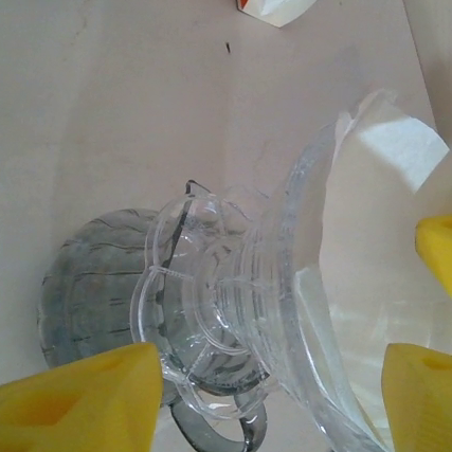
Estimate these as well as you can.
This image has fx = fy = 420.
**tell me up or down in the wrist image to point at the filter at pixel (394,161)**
Up.

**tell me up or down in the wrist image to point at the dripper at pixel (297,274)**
Up.

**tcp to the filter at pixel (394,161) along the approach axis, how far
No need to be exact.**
About 66 millimetres.

